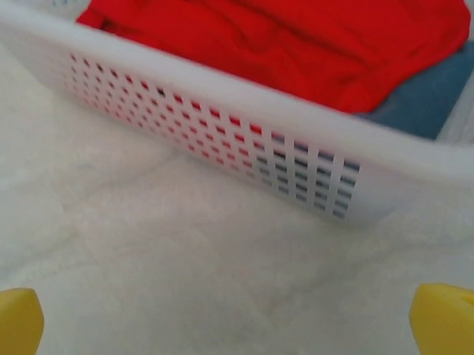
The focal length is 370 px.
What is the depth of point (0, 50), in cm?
35.5
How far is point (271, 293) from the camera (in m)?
0.189
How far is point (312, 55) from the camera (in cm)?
21.0
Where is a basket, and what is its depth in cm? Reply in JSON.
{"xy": [204, 80], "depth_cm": 13.9}
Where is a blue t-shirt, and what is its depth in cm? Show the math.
Location: (426, 99)
Edge pixels: (417, 74), (448, 116)
Size in the image = √((448 - 417)² + (116 - 74)²) = 52 px
Actual size ≈ 3.0 cm
Depth = focal length · actual size / size in the image = 370 · 3.0 / 52 = 21.3 cm
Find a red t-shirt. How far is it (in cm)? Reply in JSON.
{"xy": [299, 14], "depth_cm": 20.4}
